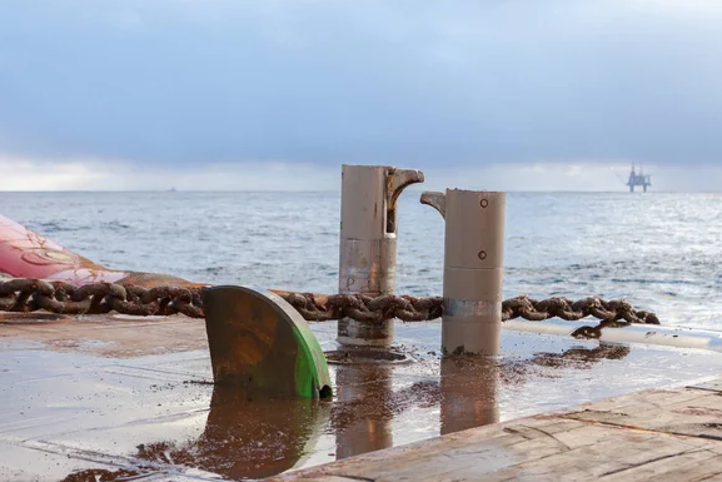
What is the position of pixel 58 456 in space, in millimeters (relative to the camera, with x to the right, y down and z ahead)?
(-1146, 814, 4525)

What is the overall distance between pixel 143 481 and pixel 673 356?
4.78 meters

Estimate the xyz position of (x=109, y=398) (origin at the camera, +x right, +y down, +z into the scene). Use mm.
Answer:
(-1223, 767, 5818)

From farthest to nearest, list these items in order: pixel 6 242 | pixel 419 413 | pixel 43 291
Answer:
pixel 6 242 > pixel 43 291 > pixel 419 413

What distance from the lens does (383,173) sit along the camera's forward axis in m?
8.17

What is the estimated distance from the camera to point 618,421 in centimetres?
485

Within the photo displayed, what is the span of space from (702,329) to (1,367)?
16.7 ft

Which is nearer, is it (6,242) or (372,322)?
(372,322)

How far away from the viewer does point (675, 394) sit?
5.51 metres

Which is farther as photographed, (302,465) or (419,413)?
(419,413)

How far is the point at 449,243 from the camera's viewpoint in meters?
7.84

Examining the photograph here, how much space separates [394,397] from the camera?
608 cm

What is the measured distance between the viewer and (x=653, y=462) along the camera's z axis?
4.07 m

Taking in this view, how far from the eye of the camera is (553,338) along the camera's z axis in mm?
8841

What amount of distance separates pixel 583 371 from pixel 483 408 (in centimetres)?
159

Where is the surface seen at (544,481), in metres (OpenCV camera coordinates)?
(0.58, 0.76, 3.78)

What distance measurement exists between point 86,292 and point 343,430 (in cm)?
293

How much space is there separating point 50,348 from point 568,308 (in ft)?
12.3

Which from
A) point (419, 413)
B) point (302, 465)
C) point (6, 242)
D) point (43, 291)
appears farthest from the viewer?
point (6, 242)

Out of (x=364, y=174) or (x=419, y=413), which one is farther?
(x=364, y=174)

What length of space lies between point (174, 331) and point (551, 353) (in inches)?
107

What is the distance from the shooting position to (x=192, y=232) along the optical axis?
55763 mm

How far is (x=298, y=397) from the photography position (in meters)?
5.91
